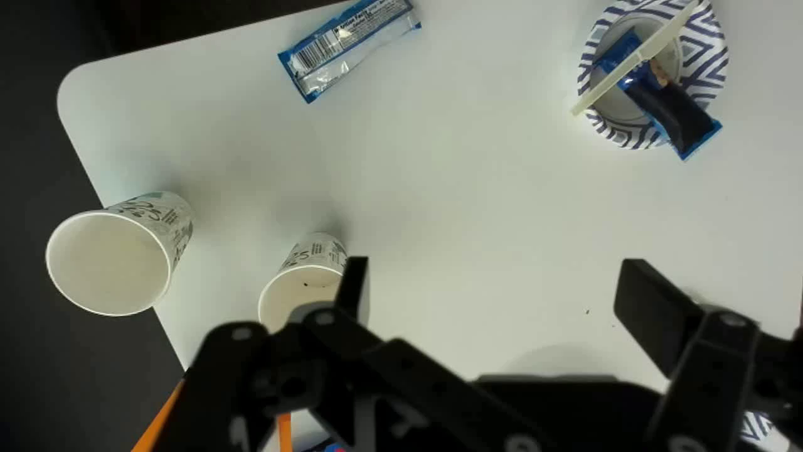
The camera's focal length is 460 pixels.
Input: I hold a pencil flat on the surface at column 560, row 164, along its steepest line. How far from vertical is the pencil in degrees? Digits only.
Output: 90
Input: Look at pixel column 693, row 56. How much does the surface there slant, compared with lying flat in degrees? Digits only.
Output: 35
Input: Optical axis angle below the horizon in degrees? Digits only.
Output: 69
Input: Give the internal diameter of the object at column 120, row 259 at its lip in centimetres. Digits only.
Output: 9
